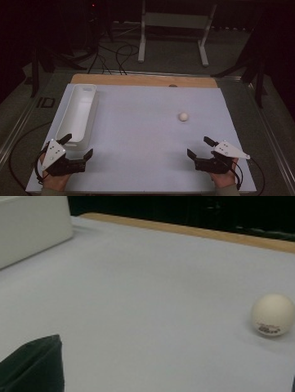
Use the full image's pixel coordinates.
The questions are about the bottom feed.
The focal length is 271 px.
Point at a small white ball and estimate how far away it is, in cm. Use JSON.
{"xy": [274, 314], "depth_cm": 23.7}
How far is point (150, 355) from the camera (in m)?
0.251
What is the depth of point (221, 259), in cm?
39.6
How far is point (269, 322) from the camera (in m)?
0.240
